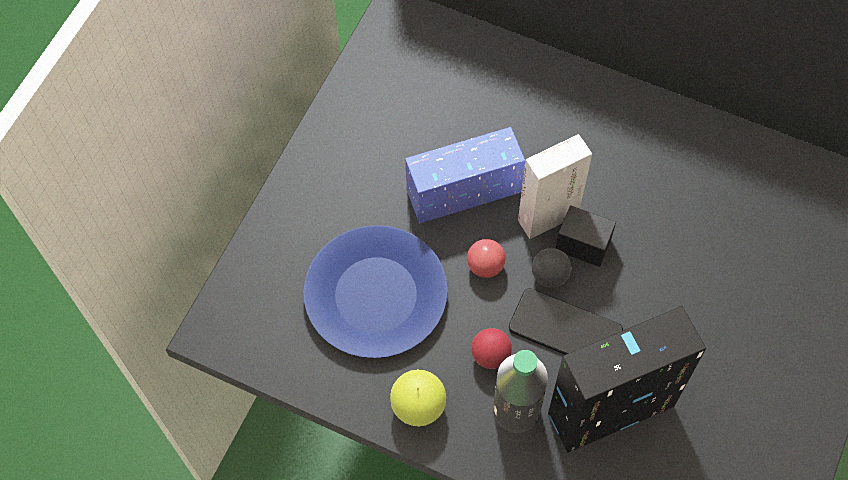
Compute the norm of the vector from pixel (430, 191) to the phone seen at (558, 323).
0.3 metres
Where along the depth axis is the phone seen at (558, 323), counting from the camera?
1.8 metres
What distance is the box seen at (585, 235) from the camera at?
1.8 metres
